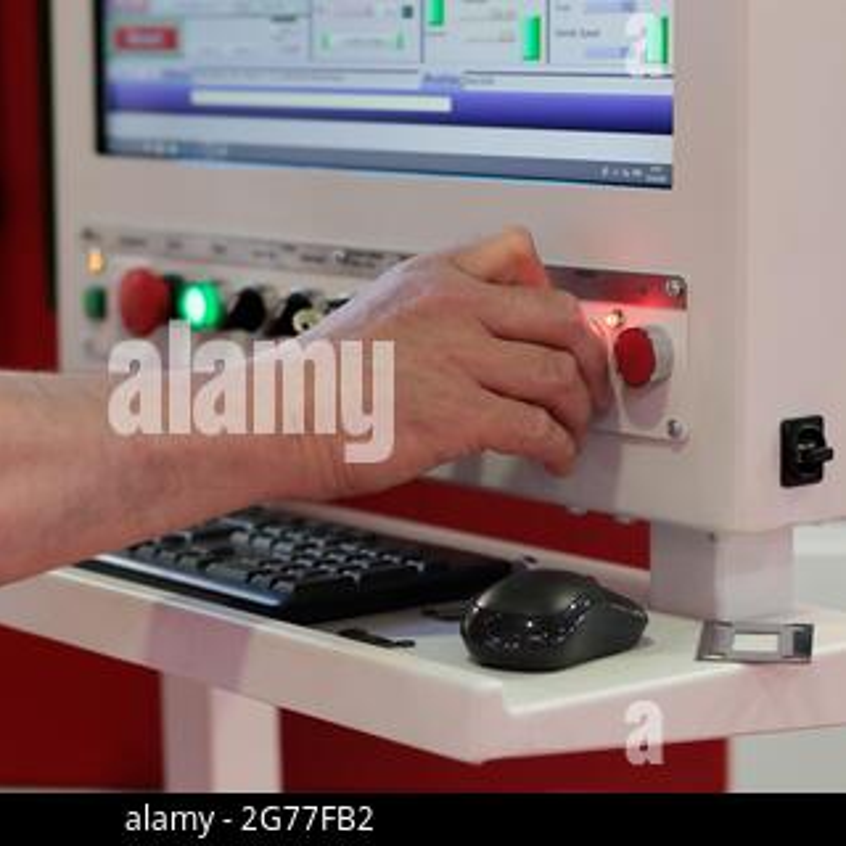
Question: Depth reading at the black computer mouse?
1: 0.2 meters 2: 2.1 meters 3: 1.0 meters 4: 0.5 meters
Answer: 2

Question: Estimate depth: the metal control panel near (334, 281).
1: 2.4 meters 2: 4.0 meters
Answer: 1

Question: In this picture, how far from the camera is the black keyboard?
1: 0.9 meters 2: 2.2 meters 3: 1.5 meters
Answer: 2

